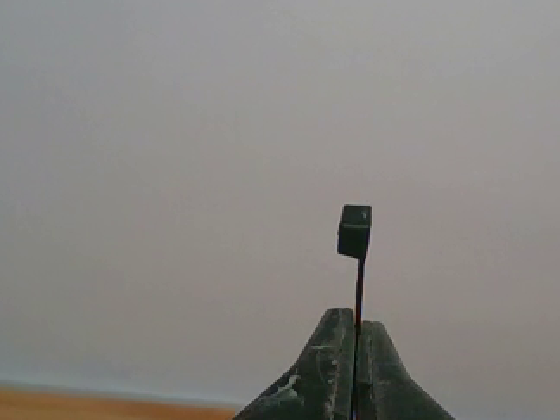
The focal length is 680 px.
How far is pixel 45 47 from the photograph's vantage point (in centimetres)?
58.8

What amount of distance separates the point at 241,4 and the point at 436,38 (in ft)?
0.542

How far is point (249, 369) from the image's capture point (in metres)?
0.710

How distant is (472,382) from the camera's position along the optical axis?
711 millimetres

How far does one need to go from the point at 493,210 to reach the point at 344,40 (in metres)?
0.214

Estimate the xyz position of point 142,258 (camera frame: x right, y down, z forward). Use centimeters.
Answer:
(-13.0, 4.7, 66.2)

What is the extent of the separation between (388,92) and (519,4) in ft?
0.433

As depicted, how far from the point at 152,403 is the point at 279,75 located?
0.352 meters

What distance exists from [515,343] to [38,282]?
48.7 centimetres

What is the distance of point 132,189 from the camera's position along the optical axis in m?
0.634

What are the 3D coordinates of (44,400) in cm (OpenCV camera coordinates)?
(-23.1, 18.8, 68.0)

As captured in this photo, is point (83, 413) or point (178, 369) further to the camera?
point (178, 369)

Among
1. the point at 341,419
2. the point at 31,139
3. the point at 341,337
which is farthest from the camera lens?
the point at 31,139

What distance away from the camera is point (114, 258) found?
662mm

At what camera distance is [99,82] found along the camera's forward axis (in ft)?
1.961

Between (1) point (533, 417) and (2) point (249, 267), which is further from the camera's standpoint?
(1) point (533, 417)

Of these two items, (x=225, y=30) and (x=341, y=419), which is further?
(x=225, y=30)

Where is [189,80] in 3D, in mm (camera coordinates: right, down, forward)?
(-76, -110, 594)

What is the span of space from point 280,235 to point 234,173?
75mm

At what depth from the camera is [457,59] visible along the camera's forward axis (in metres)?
0.578

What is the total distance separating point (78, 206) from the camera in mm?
643

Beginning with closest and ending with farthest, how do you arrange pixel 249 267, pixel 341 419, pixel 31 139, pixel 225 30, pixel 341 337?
pixel 341 419 < pixel 341 337 < pixel 225 30 < pixel 31 139 < pixel 249 267

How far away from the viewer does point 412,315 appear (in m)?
0.679
